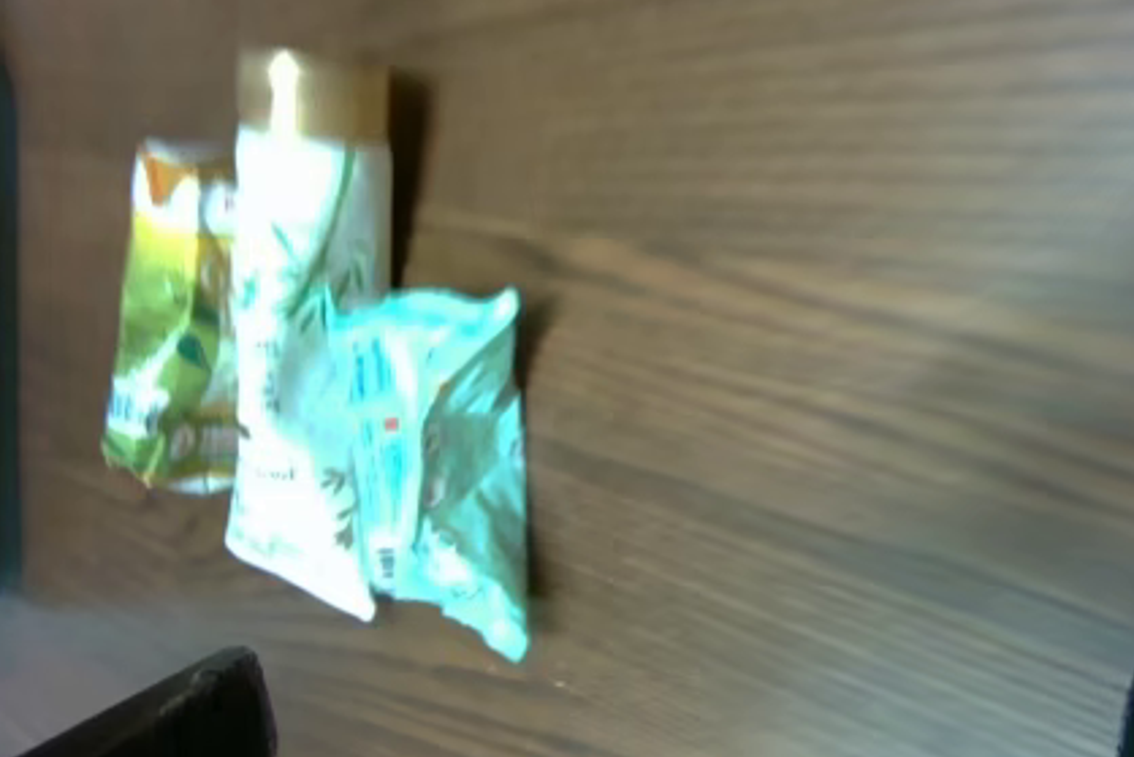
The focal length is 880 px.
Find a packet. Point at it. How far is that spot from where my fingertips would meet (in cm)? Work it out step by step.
Where the fingertips would meet: pixel (690, 700), depth ~ 9.5 cm
Packet: pixel (172, 383), depth ~ 33.0 cm
Ahead = object depth - fingertip depth = 33.0 - 9.5 = 23.5 cm
Right of the fingertips ~ -19.6 cm
Down from the fingertips ~ -3.2 cm
Total distance = sqrt(ahead**2 + right**2 + down**2) = sqrt(23.5**2 + (-19.6)**2 + (-3.2)**2) = 30.8 cm
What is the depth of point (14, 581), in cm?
53.4
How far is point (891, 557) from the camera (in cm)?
24.9
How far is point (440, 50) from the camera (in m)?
0.315
